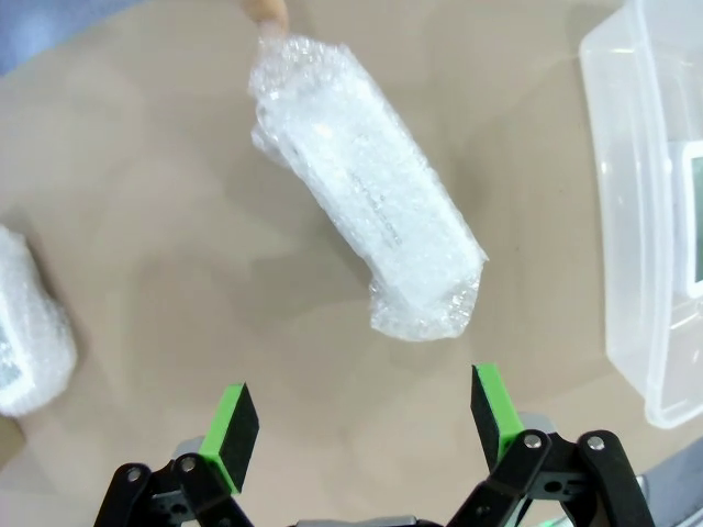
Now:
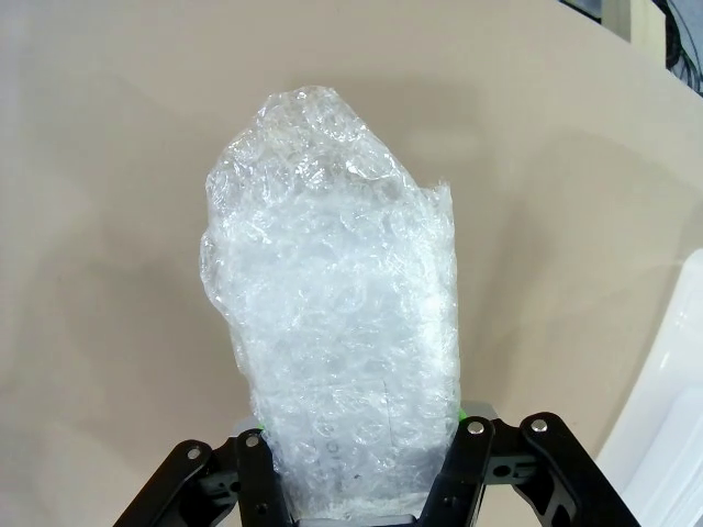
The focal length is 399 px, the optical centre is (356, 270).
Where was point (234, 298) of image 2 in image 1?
[284, 130]
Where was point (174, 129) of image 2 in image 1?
[218, 105]
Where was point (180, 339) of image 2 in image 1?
[267, 223]
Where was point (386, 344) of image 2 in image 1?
[357, 119]
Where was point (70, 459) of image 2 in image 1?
[214, 369]
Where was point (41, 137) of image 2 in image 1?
[134, 147]
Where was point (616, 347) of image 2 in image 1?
[557, 126]
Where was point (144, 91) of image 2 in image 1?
[192, 94]
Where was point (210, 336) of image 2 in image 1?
[284, 212]
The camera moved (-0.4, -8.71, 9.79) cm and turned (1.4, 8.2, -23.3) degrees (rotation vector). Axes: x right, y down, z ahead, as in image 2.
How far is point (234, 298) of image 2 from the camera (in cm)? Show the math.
In image 1: (284, 130)
Lens distortion: too large to triangulate
Depth by eye ≈ 9.1 cm
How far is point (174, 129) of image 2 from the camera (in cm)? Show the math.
In image 1: (218, 105)
Lens distortion: too large to triangulate
Depth by eye ≈ 14.3 cm
